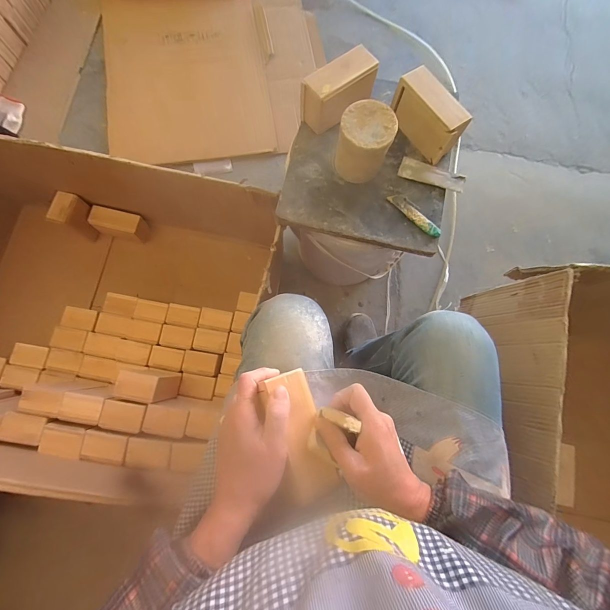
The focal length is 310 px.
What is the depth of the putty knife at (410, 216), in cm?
51.0
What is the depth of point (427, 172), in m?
0.52
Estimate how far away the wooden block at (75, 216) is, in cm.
79.0
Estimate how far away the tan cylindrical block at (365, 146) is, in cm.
48.4
